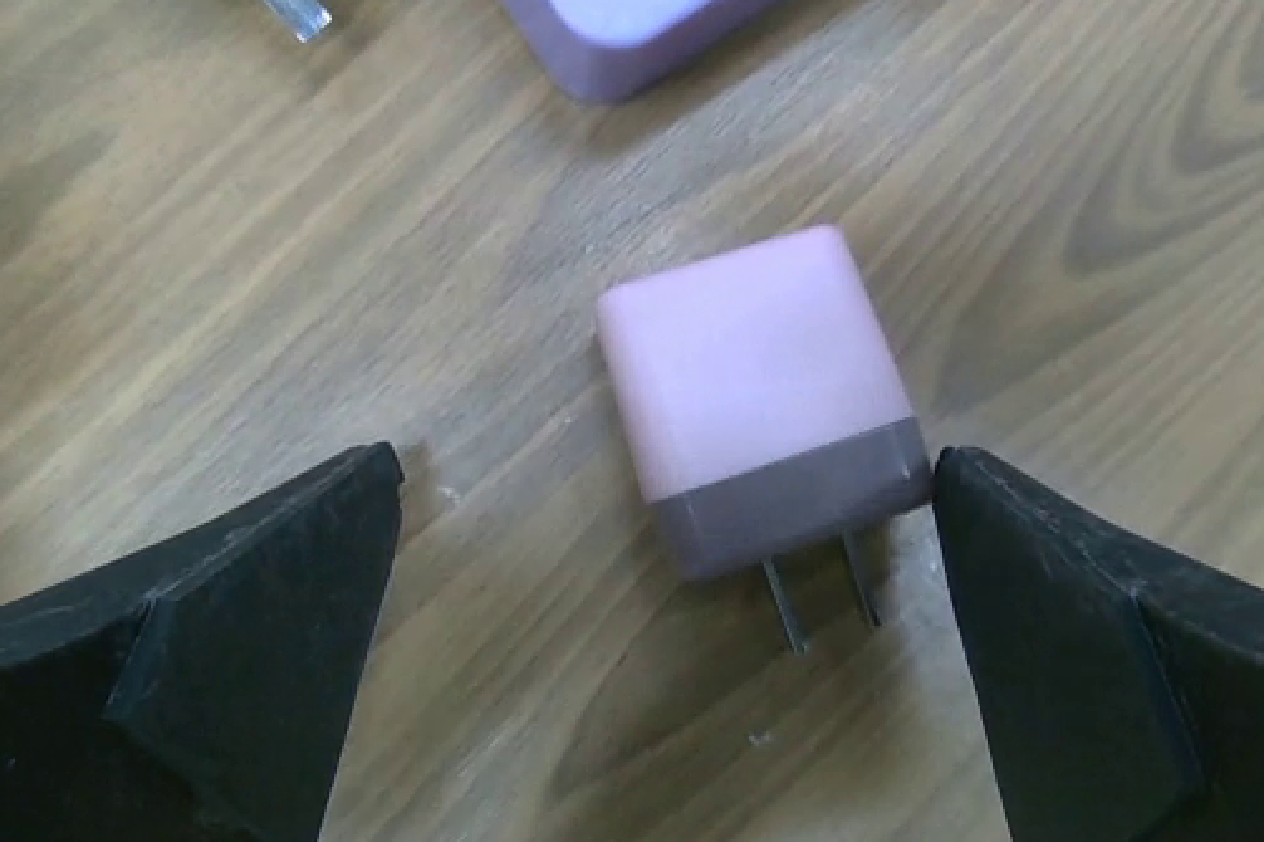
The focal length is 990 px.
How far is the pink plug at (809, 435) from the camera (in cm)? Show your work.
Actual size ≈ 4.0 cm
Opposite edges: (642, 491), (909, 402)
Size in pixels = √((909 - 642)² + (491 - 402)²) = 281 px
Depth = focal length · actual size / size in pixels = 990 · 4.0 / 281 = 14.1 cm
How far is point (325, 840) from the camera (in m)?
0.151
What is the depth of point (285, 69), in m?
0.167
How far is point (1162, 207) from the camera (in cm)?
17.9
